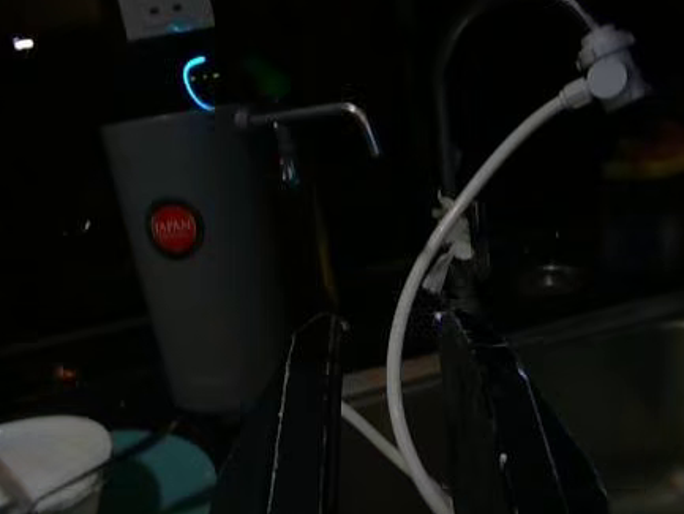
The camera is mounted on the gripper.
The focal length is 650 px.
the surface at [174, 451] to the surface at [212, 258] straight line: 142 millimetres
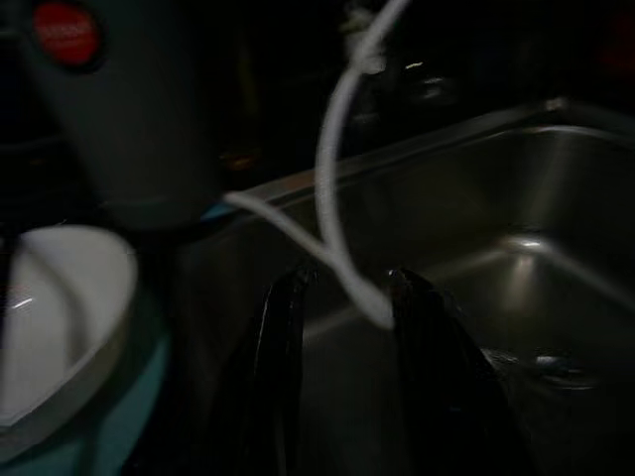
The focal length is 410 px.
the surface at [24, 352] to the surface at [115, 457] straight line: 88 millimetres
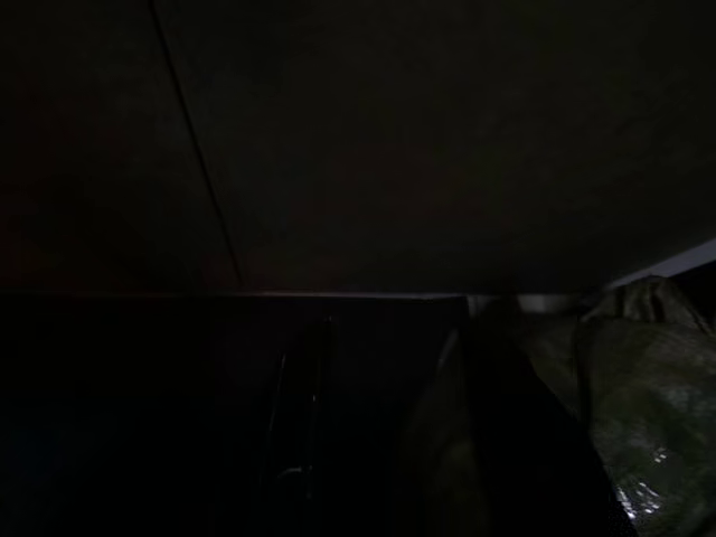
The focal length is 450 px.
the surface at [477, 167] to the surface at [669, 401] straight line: 222 millimetres
